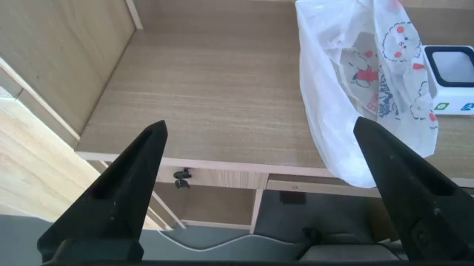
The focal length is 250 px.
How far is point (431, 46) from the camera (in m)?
0.441
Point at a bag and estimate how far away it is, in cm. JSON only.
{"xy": [363, 81], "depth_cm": 48.4}
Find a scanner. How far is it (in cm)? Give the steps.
Pixel: (453, 74)
Opposite edges: (448, 45), (448, 114)
Apparent span = 114 − 45 = 69 px
Physical span ≈ 12.5 cm
Distance from the camera = focal length × physical span ÷ apparent span = 250 × 12.5 ÷ 69 = 45.3 cm
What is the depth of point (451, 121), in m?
0.435
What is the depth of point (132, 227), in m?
0.090
